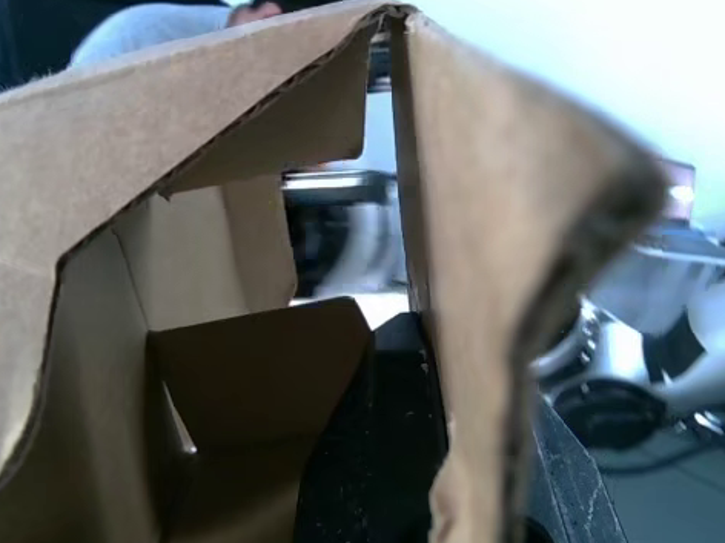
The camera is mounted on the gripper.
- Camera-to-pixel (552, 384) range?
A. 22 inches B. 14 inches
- B.
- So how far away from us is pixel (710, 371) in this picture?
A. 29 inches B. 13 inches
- B.
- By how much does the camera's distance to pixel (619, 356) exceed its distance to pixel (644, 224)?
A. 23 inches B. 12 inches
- B.
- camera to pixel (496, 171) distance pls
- 2 inches
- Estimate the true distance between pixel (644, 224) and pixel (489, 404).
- 1 inch
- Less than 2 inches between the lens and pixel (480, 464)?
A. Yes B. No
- B.
